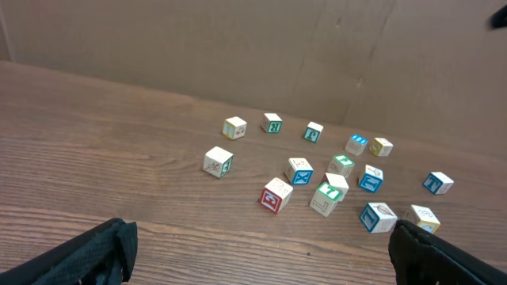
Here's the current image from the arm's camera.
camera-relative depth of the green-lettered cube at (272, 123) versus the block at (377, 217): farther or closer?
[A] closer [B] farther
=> B
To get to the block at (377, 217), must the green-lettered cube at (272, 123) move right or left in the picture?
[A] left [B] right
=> B
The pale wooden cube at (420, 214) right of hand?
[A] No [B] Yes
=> B
